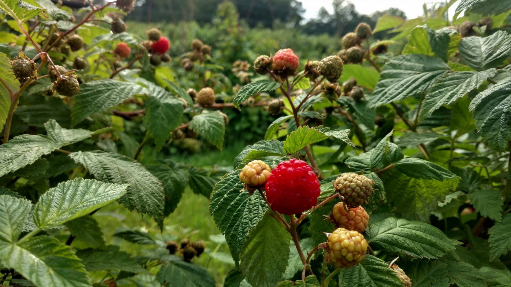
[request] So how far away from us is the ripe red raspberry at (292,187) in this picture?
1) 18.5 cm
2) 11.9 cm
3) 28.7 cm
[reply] 1) 18.5 cm
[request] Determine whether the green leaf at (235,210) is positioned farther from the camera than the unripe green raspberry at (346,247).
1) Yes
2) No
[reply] 1) Yes
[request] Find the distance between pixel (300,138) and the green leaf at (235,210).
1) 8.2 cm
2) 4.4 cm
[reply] 2) 4.4 cm
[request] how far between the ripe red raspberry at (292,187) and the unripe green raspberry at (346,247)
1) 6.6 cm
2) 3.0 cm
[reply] 2) 3.0 cm
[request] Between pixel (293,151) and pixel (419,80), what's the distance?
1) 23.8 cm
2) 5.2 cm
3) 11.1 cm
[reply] 3) 11.1 cm
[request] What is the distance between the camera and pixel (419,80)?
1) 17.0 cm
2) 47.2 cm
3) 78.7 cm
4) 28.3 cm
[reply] 4) 28.3 cm
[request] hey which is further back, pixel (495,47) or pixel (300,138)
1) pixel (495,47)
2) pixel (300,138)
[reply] 1) pixel (495,47)
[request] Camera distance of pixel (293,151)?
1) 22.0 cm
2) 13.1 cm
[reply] 1) 22.0 cm
